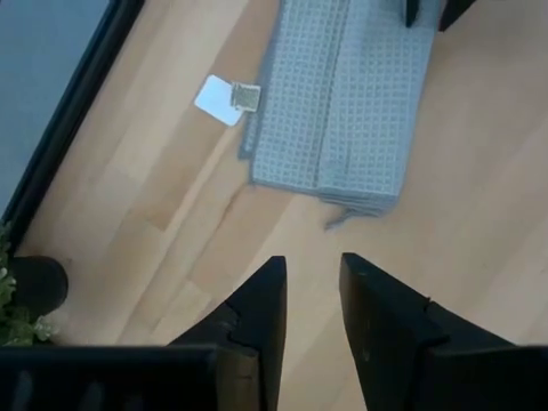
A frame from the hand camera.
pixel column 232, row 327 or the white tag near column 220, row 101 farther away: white tag near column 220, row 101
